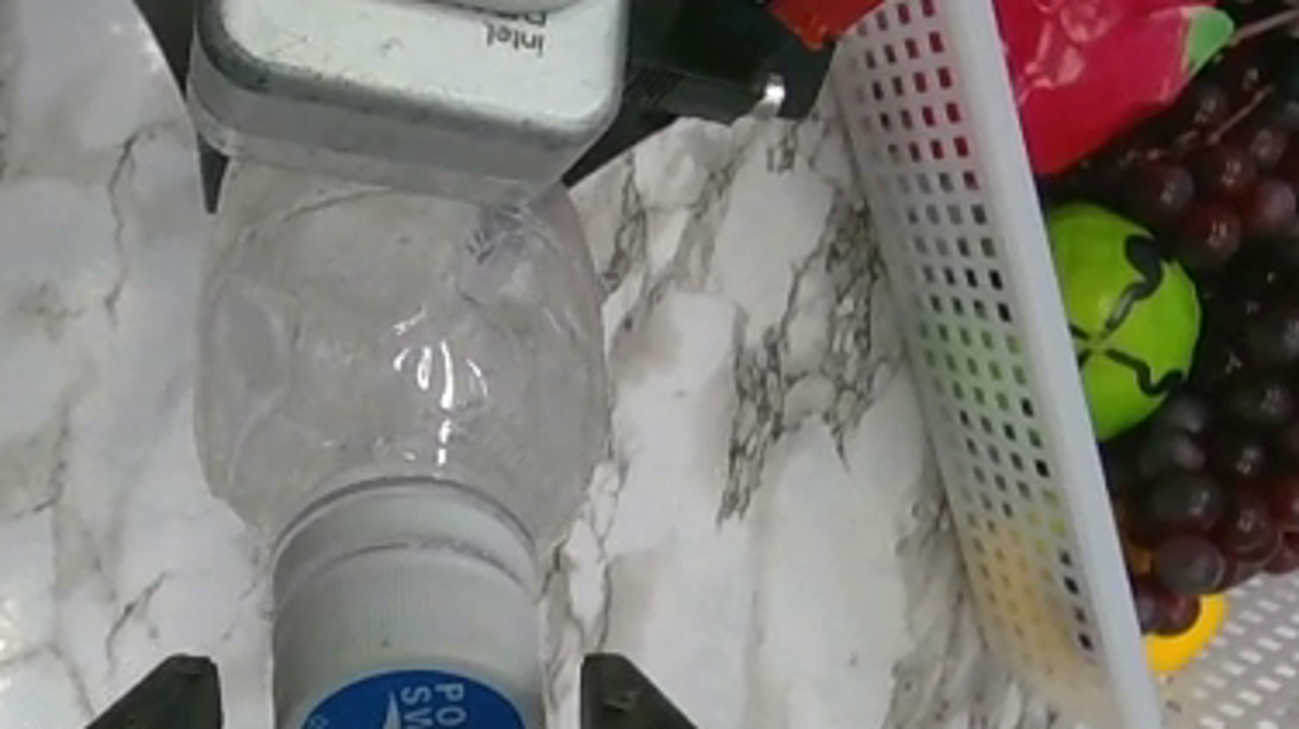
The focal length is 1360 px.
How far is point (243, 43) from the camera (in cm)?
12.4
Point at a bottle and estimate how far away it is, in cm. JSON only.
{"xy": [399, 350], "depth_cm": 16.1}
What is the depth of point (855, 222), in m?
0.484
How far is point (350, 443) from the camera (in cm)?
15.9
